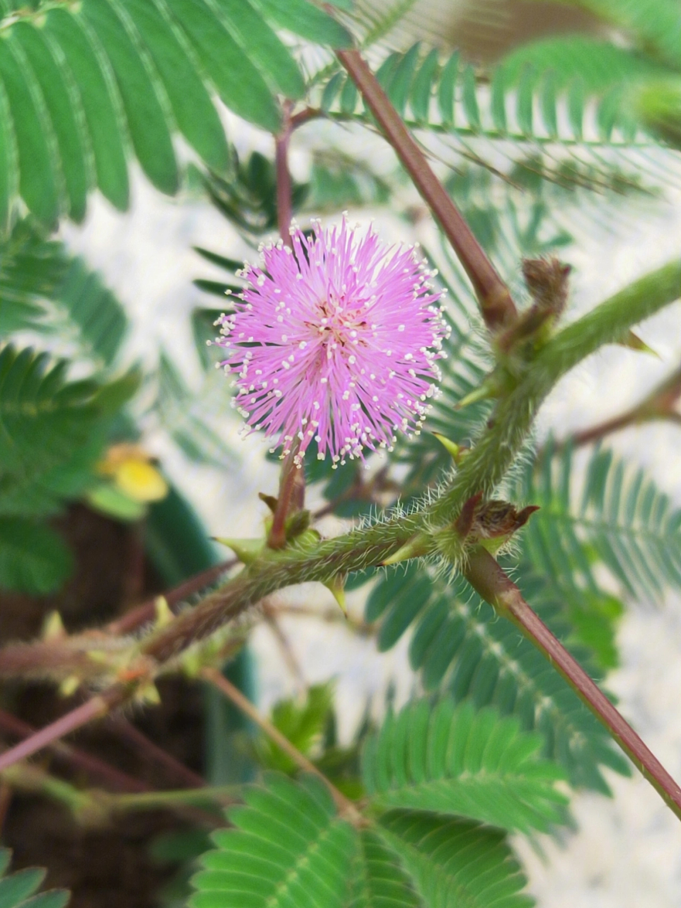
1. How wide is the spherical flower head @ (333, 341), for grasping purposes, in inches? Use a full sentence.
The width across the spherical flower head @ (333, 341) works out to 0.7 inches.
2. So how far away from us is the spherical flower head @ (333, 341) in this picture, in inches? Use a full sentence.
The estimated depth of the spherical flower head @ (333, 341) from the camera is 4.1 inches.
